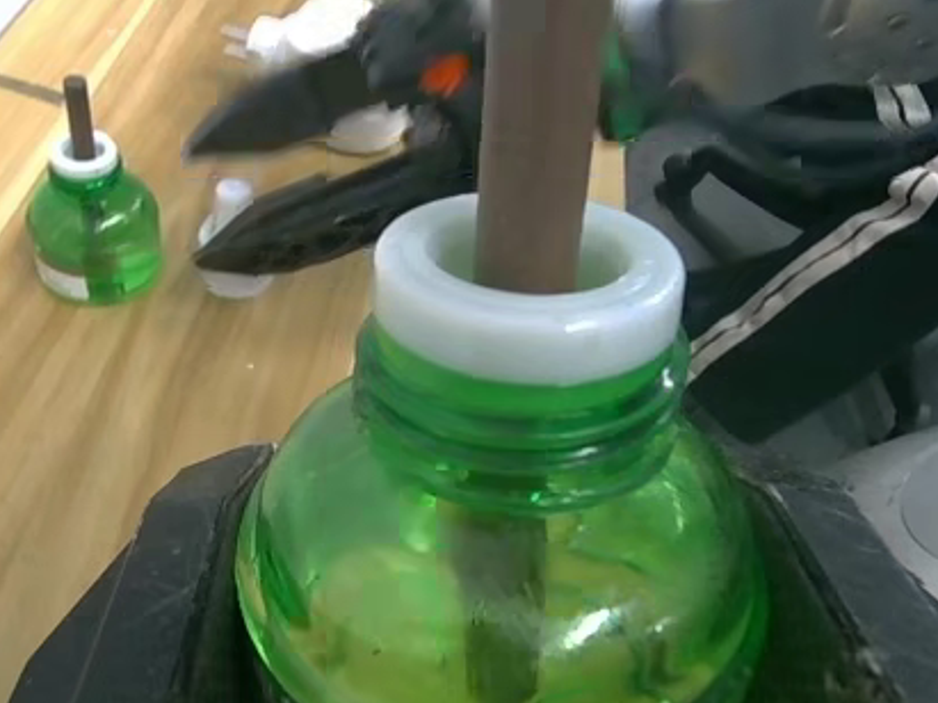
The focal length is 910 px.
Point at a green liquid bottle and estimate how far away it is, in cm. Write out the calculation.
Position in the image: (92, 220)
Endpoints: (28, 234), (155, 207)
Span in pixels = sqrt((155 - 28)^2 + (234 - 207)^2) = 130 px
True span: about 4.3 cm
Depth = focal length * true span / span in pixels = 910 * 4.3 / 130 = 30.1 cm
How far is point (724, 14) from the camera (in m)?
0.241
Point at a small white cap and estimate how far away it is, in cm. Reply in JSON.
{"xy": [594, 334], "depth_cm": 6.0}
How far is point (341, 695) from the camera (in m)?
0.066
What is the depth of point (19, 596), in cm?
24.3
